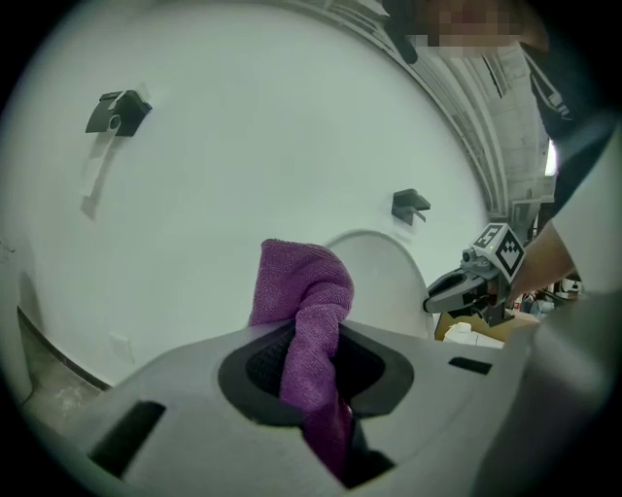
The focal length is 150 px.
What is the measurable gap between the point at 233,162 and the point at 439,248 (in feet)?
3.764

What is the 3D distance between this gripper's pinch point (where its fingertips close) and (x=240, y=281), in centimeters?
31.9

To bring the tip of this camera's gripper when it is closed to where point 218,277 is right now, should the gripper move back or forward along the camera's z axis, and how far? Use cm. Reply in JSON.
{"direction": "forward", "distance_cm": 23.1}

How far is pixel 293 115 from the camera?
0.387m

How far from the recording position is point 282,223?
1.305 feet

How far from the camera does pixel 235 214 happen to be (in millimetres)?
351

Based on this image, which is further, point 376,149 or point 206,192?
point 376,149

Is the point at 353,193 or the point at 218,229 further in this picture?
the point at 353,193

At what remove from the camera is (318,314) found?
0.296 ft

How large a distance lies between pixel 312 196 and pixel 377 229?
283 mm

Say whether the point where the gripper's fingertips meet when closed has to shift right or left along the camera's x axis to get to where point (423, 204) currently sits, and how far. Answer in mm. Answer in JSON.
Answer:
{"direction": "right", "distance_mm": 475}

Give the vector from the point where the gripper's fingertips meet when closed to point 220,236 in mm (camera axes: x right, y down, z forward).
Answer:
(-236, -83, 229)

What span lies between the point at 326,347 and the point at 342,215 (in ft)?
1.414

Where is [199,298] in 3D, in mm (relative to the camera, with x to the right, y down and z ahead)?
(-290, 133, 322)

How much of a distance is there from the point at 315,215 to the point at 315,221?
1.8cm

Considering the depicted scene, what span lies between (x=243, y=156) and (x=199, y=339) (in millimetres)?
525

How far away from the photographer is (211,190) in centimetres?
32.3

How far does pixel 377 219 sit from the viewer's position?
0.528m

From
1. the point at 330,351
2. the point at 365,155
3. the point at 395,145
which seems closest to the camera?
the point at 330,351

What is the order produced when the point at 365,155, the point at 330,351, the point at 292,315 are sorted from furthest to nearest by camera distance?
the point at 365,155, the point at 292,315, the point at 330,351

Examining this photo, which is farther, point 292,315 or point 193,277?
point 193,277

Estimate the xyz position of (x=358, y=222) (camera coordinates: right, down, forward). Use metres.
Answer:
(0.166, -0.087, 0.492)

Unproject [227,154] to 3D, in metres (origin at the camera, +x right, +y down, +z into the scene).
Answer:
(-0.223, -0.253, 0.329)

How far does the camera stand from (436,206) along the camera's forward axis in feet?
2.421

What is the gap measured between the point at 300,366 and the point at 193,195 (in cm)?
42.5

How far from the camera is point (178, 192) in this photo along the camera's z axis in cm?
28.9

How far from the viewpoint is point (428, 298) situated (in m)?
0.205
